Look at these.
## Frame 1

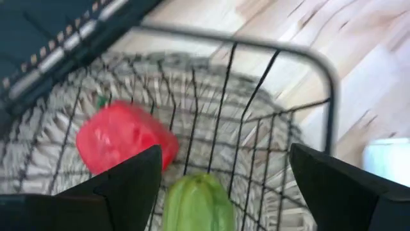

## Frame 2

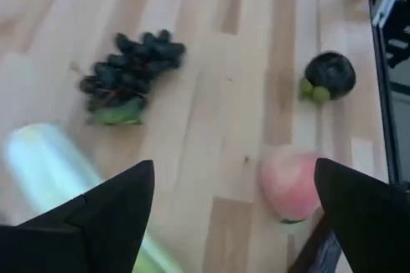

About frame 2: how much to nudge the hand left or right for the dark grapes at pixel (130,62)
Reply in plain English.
Should be 9.6 cm left.
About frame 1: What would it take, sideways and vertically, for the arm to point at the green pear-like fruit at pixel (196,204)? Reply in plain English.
1.9 cm left and 6.9 cm down should do it.
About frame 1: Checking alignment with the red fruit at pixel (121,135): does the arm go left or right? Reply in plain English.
Looks like left.
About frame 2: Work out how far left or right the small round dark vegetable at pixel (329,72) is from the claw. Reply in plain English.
Probably 13.8 cm right.
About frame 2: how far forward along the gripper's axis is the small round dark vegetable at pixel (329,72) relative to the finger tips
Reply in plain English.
Around 24.3 cm to go.
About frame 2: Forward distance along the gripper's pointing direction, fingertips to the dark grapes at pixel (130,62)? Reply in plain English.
Close to 20.1 cm.
